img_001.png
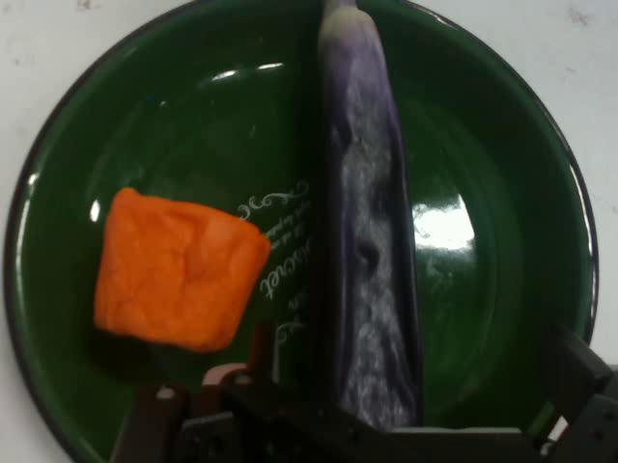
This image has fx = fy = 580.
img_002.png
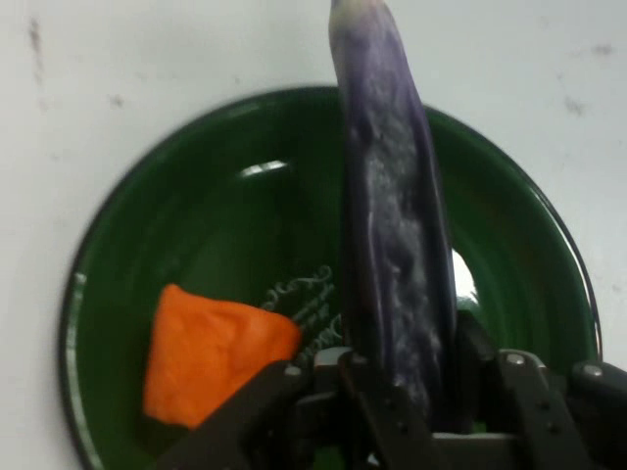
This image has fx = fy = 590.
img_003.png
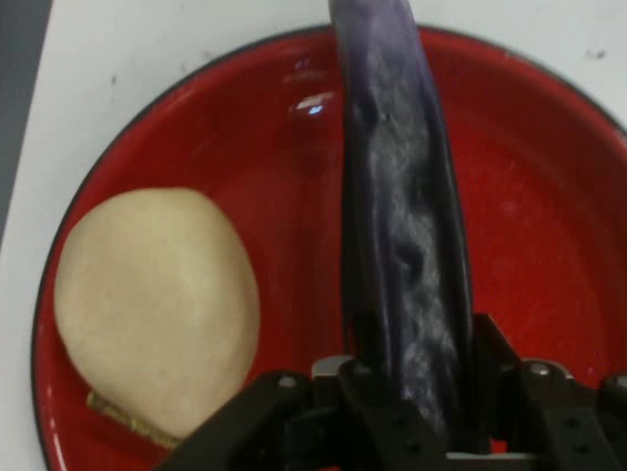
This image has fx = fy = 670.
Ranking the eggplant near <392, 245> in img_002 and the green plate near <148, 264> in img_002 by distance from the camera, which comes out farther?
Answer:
I'd go with the green plate.
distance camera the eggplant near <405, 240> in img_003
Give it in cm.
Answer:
I'd say 16.6 centimeters.
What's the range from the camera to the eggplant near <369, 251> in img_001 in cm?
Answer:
20.6 centimeters from the camera.
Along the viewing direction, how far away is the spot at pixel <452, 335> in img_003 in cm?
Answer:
Approximately 16.3 centimeters.
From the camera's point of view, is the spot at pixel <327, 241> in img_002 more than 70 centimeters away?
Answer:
nope
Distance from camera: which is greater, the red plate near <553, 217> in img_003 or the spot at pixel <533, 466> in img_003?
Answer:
The red plate near <553, 217> in img_003, I'd say.
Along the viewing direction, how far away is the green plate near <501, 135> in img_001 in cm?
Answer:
It's 25.4 centimeters away.
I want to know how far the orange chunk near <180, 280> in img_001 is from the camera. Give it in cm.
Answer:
It's roughly 19.0 centimeters from the lens.
